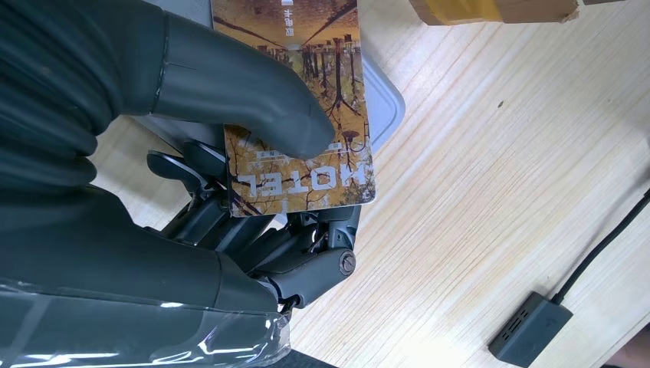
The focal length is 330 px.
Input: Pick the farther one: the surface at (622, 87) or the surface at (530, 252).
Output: the surface at (530, 252)
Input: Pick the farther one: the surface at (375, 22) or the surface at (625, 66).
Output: the surface at (625, 66)
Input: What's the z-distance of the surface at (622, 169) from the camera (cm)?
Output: 24 cm
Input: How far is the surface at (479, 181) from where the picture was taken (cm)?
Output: 22 cm
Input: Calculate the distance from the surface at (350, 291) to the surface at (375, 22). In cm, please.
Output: 17 cm
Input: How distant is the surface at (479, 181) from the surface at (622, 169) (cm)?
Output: 11 cm
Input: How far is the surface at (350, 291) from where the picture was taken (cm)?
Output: 23 cm
